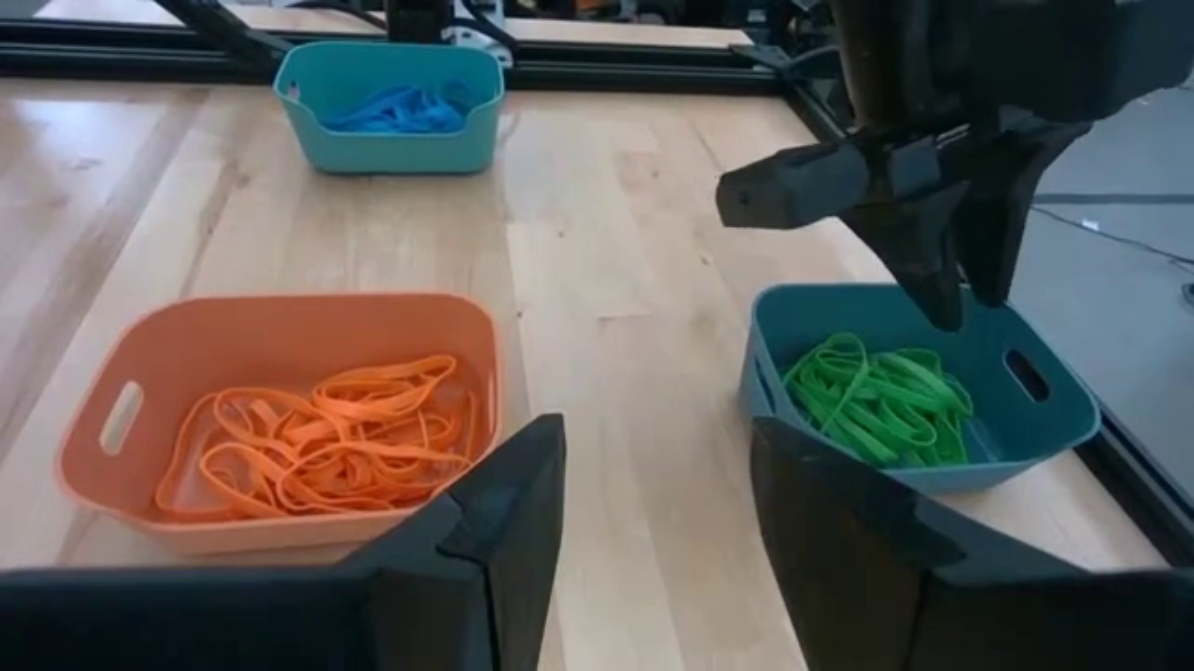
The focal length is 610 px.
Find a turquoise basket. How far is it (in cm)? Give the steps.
Position in the image: (394, 146)
Edge pixels: (284, 108), (499, 108)
Size in the image = 499 - 284 = 215 px
Real size ~ 14.1 cm
Distance from the camera = focal length * real size / size in the image = 610 * 14.1 / 215 = 40.0 cm
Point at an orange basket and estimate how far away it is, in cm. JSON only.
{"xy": [112, 375], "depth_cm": 23.5}
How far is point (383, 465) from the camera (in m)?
0.250
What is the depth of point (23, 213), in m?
0.375
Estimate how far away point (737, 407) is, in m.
0.333
